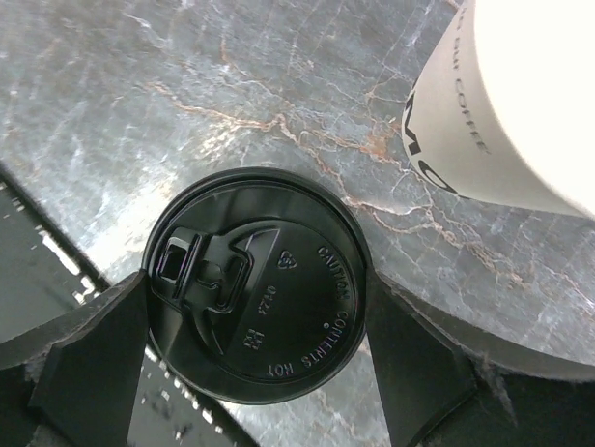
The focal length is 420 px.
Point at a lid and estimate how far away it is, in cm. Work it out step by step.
Position in the image: (257, 256)
Opposite edges: (256, 168), (256, 402)
Span in the image = 402 − 168 = 234 px
True span ≈ 8.5 cm
Depth = focal length × true span / span in the image = 420 × 8.5 / 234 = 15.3 cm
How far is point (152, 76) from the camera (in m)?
0.195
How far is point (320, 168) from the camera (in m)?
0.192
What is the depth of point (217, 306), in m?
0.148
